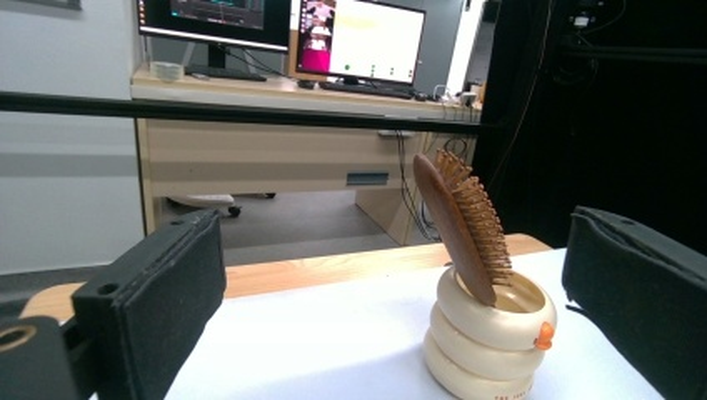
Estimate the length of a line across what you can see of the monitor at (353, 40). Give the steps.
True span ≈ 59.7 cm
Endpoints: (299, 38), (418, 44)
Apparent span = sqrt((418 - 299)^2 + (44 - 38)^2) = 119 px
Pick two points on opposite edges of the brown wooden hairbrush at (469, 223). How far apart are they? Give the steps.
True span ≈ 4.0 cm
Endpoints: (442, 236), (494, 212)
Apparent span = sqrt((494 - 442)^2 + (236 - 212)^2) = 57 px
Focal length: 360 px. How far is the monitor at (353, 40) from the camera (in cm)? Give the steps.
Distance from the camera = focal length * true span / apparent span = 360 * 59.7 / 119 = 180.6 cm
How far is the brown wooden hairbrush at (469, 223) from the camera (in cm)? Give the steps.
Distance from the camera = focal length * true span / apparent span = 360 * 4.0 / 57 = 25.3 cm
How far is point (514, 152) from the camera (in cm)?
144.4
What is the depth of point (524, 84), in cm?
138.3
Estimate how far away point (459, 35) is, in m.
4.438
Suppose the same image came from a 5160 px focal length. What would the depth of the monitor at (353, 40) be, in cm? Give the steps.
Distance from the camera = focal length * true span / apparent span = 5160 * 59.7 / 119 = 2588.7 cm
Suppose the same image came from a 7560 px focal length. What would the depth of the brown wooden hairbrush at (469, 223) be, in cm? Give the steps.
Distance from the camera = focal length * true span / apparent span = 7560 * 4.0 / 57 = 530.5 cm
